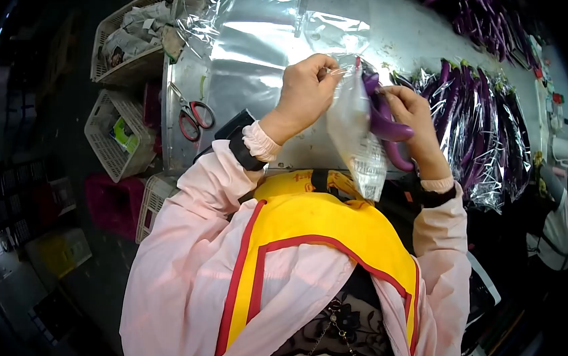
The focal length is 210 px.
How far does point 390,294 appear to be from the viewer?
0.163 m

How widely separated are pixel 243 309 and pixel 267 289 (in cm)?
2.8

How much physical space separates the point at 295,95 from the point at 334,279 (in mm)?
215

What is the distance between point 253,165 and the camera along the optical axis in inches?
11.12

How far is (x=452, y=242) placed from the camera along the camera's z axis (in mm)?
241

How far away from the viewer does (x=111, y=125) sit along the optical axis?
4.397 feet

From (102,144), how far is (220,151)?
6.051ft

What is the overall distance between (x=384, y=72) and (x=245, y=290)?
0.595m

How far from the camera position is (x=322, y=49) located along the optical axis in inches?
18.15

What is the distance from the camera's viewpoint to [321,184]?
1.260 ft

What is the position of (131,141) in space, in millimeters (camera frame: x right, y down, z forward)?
(-1357, -338, 1455)

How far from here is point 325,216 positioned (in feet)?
0.746

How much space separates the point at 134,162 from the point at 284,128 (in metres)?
1.438

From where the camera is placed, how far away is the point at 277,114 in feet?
0.882

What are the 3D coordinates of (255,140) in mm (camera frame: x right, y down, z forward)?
(-37, -49, 269)

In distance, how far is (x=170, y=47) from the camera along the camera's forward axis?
44.0 cm

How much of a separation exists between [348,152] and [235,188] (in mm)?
163

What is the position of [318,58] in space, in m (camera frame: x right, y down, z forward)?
(0.049, -0.162, 0.245)
